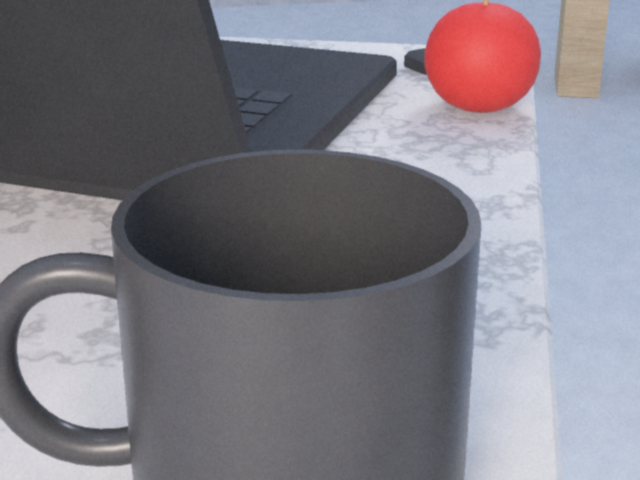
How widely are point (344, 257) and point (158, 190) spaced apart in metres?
0.06

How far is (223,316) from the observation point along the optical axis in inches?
9.12

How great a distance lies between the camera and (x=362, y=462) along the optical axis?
9.75 inches

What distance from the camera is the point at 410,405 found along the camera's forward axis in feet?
0.81

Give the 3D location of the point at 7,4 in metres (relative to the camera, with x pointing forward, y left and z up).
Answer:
(0.418, 0.117, 0.088)

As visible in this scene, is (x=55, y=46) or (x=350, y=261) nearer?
(x=350, y=261)

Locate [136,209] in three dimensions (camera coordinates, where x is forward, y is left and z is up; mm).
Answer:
(276, 45, 8)

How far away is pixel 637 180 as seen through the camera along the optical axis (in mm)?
2471

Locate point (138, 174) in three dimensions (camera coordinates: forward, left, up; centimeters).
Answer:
(47.7, 7.7, 2.8)

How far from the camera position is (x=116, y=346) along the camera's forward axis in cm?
38.1

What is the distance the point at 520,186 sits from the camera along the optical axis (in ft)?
1.67

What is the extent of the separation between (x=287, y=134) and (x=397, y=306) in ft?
1.02

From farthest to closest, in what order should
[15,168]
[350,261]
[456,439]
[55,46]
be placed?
1. [15,168]
2. [55,46]
3. [350,261]
4. [456,439]

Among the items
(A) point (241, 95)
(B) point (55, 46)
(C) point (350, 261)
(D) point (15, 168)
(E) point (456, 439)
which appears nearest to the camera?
(E) point (456, 439)

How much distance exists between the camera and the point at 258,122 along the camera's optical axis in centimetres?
55.2

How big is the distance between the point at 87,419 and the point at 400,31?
133.13 inches

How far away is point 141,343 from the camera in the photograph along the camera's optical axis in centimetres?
25.1

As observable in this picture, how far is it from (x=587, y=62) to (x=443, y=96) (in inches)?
97.60

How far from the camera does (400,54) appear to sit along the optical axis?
70.6 centimetres

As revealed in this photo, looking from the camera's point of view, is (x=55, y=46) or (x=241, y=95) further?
(x=241, y=95)

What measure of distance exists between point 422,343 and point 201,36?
19.4 cm

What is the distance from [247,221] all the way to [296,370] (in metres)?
0.08

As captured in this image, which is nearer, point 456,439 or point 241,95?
point 456,439
